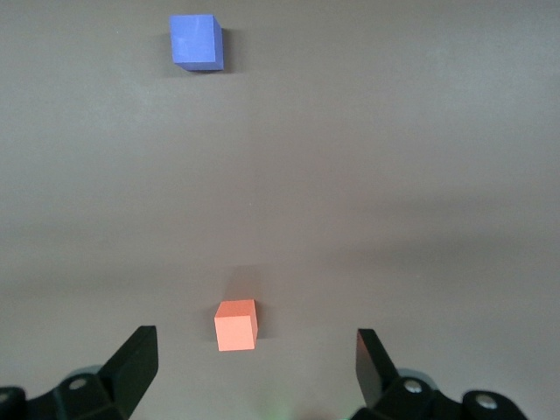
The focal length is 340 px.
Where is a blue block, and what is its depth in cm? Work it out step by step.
Pixel: (197, 47)
Edges: (171, 42), (221, 42)
Size in pixels = 221 - 171 = 50 px
Real size ≈ 6.9 cm
Depth = focal length · real size / size in pixels = 340 · 6.9 / 50 = 46.9 cm
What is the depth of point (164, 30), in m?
0.512
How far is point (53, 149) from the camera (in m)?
0.556
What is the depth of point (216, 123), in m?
0.543
